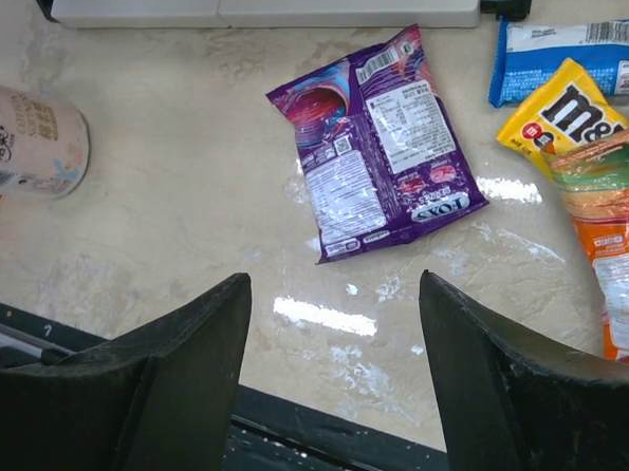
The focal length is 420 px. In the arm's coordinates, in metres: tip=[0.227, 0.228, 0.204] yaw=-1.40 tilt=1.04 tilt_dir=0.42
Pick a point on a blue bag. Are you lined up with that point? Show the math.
Blue bag: at (623, 52)
Spot straight below the gripper: (430, 281)
Error right in the picture ~ 0.131 m
Error up in the picture ~ 0.142 m
Picture right, in the arm's axes = (cos(yaw), sin(yaw)) = (cos(-1.40), sin(-1.40)) = (0.170, -0.985)
Picture up, in the arm's axes = (-sin(yaw), cos(yaw)) = (0.985, 0.170)
Move = error right * picture right + error up * picture up = 0.131 * (0.170, -0.985) + 0.142 * (0.985, 0.170) = (0.162, -0.105) m
New position = tip + move = (0.227, 0.228) + (0.162, -0.105) = (0.389, 0.123) m
Distance to move = sqrt(0.162**2 + (-0.105)**2) = 0.193 m
Lined up (within 0.02 m)? 0.193 >= 0.02, so no
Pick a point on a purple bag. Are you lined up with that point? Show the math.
Purple bag: at (388, 177)
Spot straight below the gripper: (430, 281)
Error right in the picture ~ -0.024 m
Error up in the picture ~ 0.077 m
Picture right, in the arm's axes = (cos(yaw), sin(yaw)) = (cos(-1.40), sin(-1.40)) = (0.170, -0.985)
Picture up, in the arm's axes = (-sin(yaw), cos(yaw)) = (0.985, 0.170)
Move = error right * picture right + error up * picture up = -0.024 * (0.170, -0.985) + 0.077 * (0.985, 0.170) = (0.072, 0.037) m
New position = tip + move = (0.227, 0.228) + (0.072, 0.037) = (0.299, 0.265) m
Distance to move = sqrt(0.072**2 + 0.037**2) = 0.081 m
Lined up (within 0.02 m)? 0.081 >= 0.02, so no
